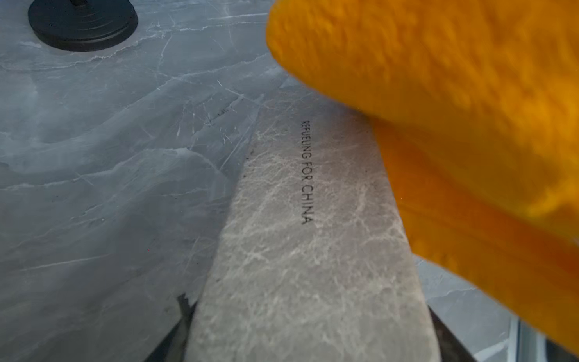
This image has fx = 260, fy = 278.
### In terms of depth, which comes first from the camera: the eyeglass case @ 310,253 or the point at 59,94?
the eyeglass case @ 310,253

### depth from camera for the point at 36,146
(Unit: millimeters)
around 278 millimeters

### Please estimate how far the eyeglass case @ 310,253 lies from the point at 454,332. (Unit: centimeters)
around 25.3 centimeters

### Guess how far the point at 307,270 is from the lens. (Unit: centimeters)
around 8.1 centimeters

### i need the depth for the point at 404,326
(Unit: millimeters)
around 69 millimeters

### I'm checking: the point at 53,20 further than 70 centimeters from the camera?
nope

